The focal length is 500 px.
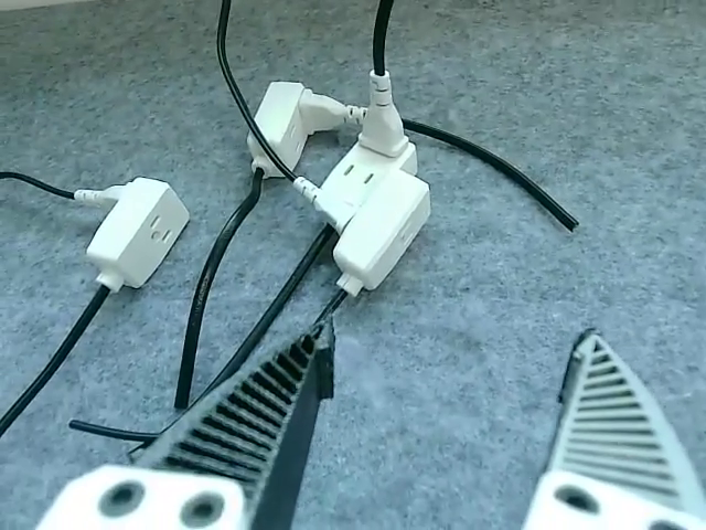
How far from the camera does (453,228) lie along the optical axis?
0.766 ft

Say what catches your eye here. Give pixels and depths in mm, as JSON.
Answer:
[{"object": "single socket", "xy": [138, 226], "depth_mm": 227}]

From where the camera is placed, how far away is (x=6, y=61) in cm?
38.2

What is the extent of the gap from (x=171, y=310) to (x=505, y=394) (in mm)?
150

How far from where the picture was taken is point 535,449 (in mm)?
173

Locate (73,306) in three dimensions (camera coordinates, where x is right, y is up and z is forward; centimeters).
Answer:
(-13.5, -1.9, 24.2)

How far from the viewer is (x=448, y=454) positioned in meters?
0.177

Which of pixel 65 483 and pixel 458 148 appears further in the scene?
pixel 458 148

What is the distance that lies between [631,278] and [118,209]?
22.7 cm

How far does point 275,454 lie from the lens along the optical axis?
0.088m

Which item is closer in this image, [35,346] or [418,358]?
[418,358]

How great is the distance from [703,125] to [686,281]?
97 mm

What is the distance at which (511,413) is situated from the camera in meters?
0.181

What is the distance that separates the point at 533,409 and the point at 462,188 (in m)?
0.112

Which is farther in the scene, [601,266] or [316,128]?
[316,128]

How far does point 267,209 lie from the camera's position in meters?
0.259

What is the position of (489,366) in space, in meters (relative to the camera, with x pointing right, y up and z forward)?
(0.053, -0.038, 0.193)

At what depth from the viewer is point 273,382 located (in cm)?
10.3
